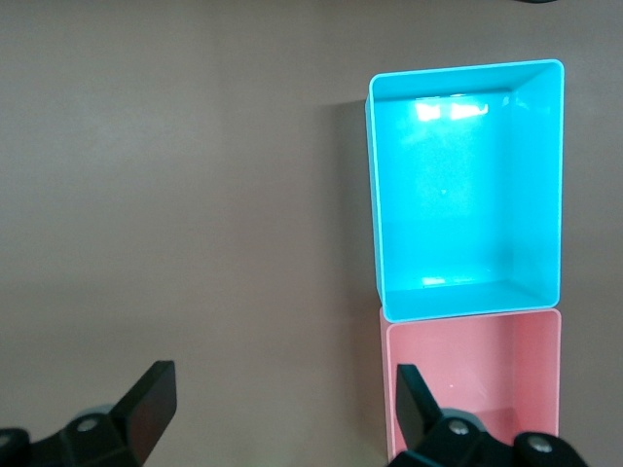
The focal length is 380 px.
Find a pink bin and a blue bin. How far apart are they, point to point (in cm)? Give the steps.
Pink bin: at (488, 365), depth ≈ 62.0 cm
Blue bin: at (465, 138), depth ≈ 56.8 cm
Difference in the image plane ≈ 36.7 cm
Depth difference = 62.0 - 56.8 = 5.2 cm
Total distance = √(difference in the image plane² + depth difference²) = √(36.7² + 5.2²) = 37.1 cm
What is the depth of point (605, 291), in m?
0.607
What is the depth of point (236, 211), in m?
0.579
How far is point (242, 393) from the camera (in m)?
0.625
